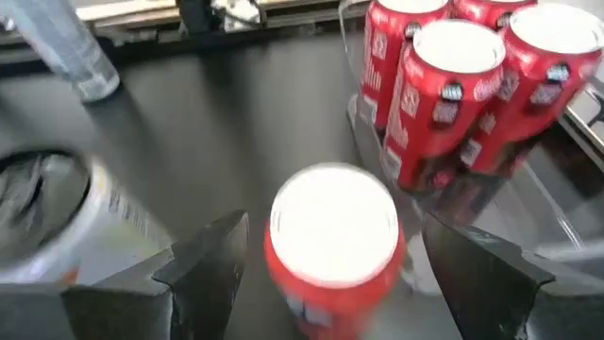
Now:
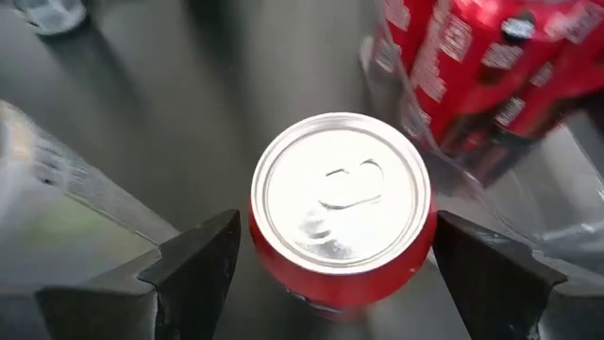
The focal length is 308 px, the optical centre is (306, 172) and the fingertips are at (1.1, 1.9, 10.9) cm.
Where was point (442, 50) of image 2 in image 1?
[402, 108]
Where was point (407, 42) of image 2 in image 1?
[382, 100]
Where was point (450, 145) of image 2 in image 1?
[424, 183]
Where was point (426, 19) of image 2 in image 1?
[394, 83]
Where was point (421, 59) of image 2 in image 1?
[391, 113]
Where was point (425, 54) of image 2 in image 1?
[393, 110]
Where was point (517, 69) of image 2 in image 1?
[458, 122]
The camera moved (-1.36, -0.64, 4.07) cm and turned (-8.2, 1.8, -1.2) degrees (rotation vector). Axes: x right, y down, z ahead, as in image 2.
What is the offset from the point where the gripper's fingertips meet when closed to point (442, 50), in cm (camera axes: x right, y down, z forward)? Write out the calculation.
In image 1: (402, 108)
Lens distortion: small
With the camera's turn undone = (402, 108) rotated by (8.2, -1.8, 1.2) degrees = (397, 63)
Shift in x = 397 - 442 = -45 px
Pixels from centre = 397 - 306 = 91 px
Depth = (focal length * move right - pixels from centre * move ahead) / shift = (308 * (-1.36) - 91 * 4.07) / (-45) = (-418.88 - 370.37) / (-45) = -789.25 / (-45) = 17.5 cm
Right of the camera = (x - centre x) * depth / focal length = (442 - 306) * 17.5 / 308 = 7.7 cm
Down from the camera = (y - centre y) * depth / focal length = (50 - 172) * 17.5 / 308 = -6.9 cm
From the fingertips = (right, down, depth) - fingertips = (7.7, -6.9, 17.5) - (1.1, 1.9, 10.9) = (6.6, -8.8, 6.6) cm
Between the fingers? no
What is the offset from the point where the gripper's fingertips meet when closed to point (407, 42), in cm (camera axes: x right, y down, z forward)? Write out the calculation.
In image 1: (382, 100)
Lens distortion: small
With the camera's turn undone = (382, 100) rotated by (8.2, -1.8, 1.2) degrees = (377, 54)
Shift in x = 377 - 407 = -30 px
Pixels from centre = 377 - 306 = 71 px
Depth = (focal length * move right - pixels from centre * move ahead) / shift = (308 * (-1.36) - 71 * 4.07) / (-30) = (-418.88 - 288.97) / (-30) = -707.85 / (-30) = 23.6 cm
Right of the camera = (x - centre x) * depth / focal length = (407 - 306) * 23.6 / 308 = 7.7 cm
Down from the camera = (y - centre y) * depth / focal length = (42 - 172) * 23.6 / 308 = -10.0 cm
From the fingertips = (right, down, depth) - fingertips = (7.7, -10.0, 23.6) - (1.1, 1.9, 10.9) = (6.6, -11.9, 12.7) cm
Between the fingers? no
